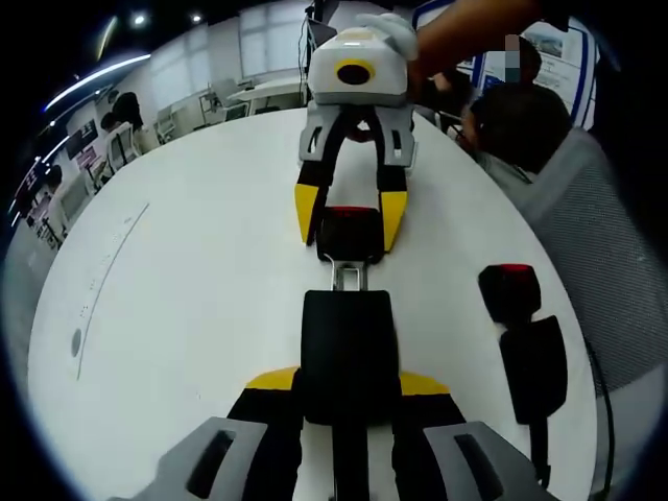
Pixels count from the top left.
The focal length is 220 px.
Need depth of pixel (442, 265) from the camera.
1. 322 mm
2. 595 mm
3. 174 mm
3
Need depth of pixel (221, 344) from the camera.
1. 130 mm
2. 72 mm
1
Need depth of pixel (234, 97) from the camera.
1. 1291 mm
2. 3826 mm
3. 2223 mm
1
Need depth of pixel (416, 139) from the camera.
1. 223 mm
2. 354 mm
2
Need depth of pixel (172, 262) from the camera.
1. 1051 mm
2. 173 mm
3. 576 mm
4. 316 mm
2
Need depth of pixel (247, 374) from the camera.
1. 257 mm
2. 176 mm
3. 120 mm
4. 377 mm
3
